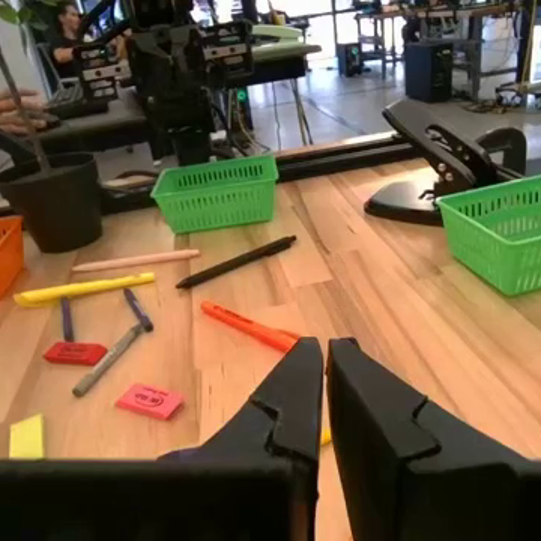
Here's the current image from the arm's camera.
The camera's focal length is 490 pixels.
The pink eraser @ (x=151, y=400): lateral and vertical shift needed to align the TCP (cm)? Left by 10.2 centimetres, down by 14.6 centimetres.
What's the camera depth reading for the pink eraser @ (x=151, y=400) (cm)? 33.8 centimetres.
